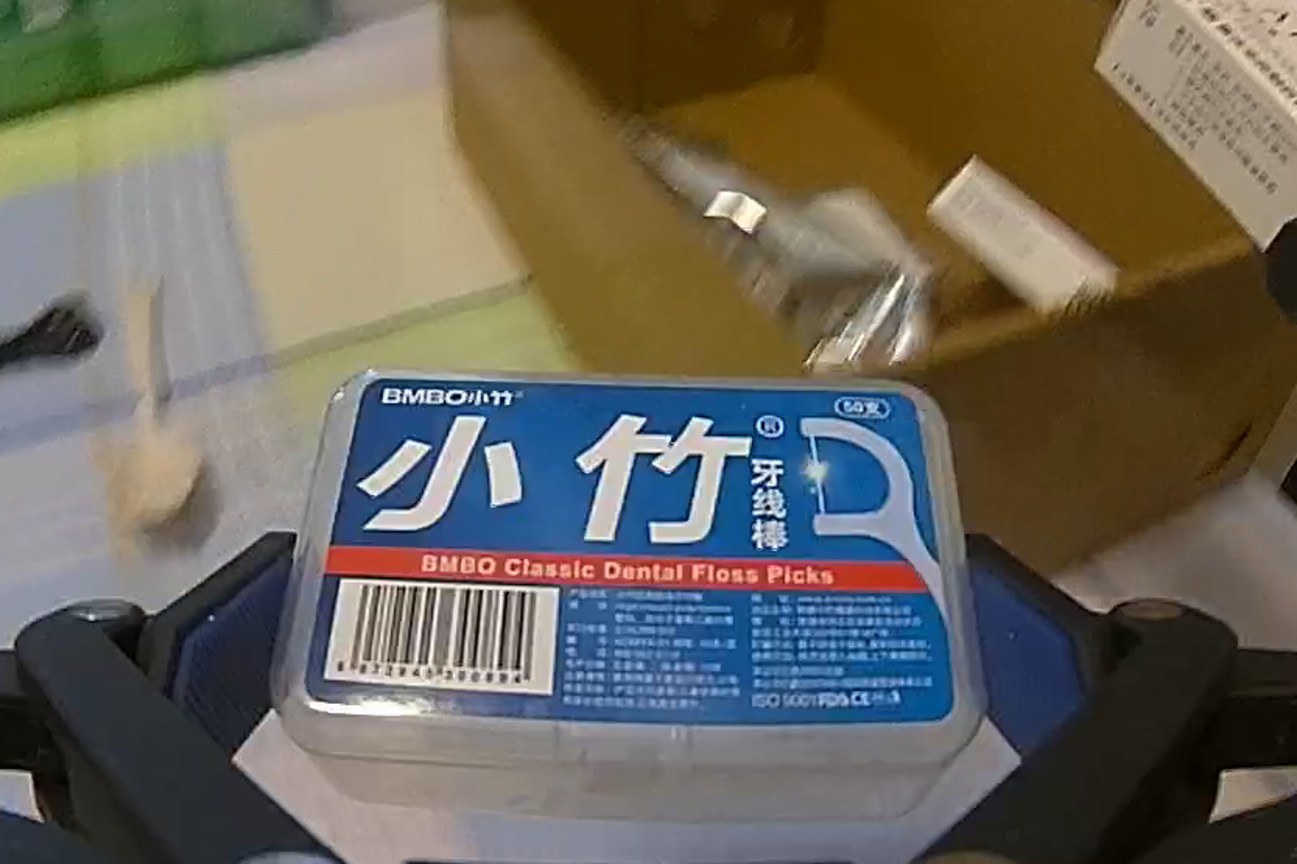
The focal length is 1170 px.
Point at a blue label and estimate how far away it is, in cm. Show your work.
Location: (578, 551)
Edges: (325, 546), (948, 558)
Span in pixels = sqrt((948 - 325)^2 + (558 - 546)^2) = 623 px
Real span: about 7.4 cm
Depth = focal length * real span / span in pixels = 1170 * 7.4 / 623 = 13.9 cm
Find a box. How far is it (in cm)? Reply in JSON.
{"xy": [804, 17], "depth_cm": 60.6}
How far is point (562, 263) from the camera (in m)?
0.431
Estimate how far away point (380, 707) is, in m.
0.119
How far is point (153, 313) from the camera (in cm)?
46.9
